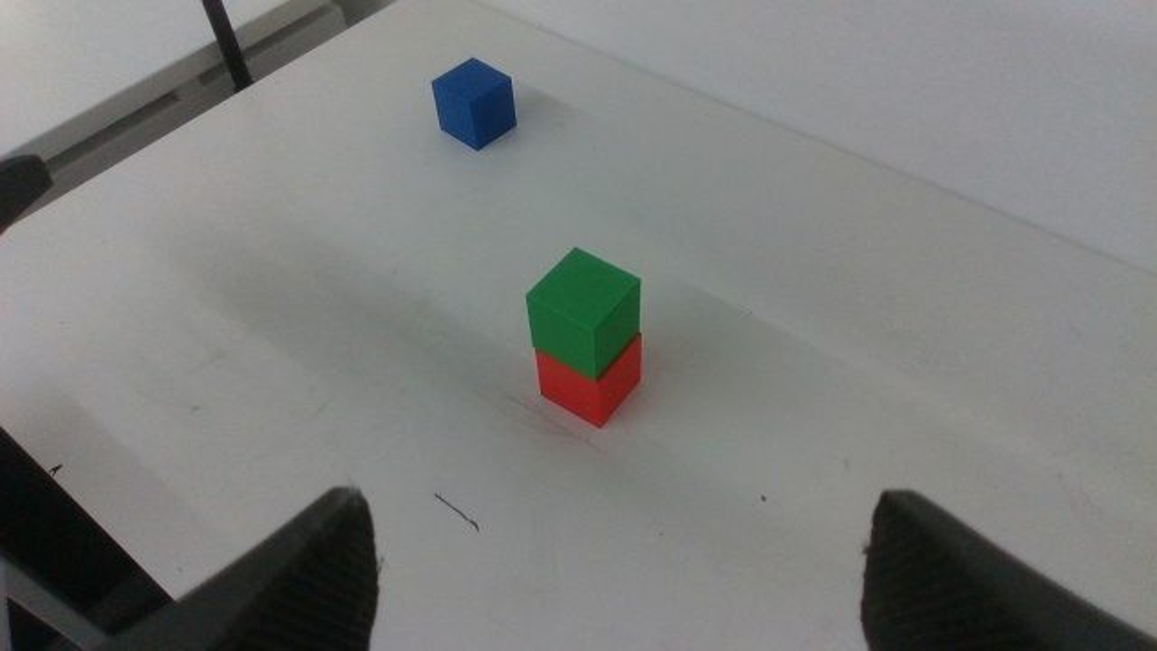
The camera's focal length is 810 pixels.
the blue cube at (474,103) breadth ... 3in
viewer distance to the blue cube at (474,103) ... 28in
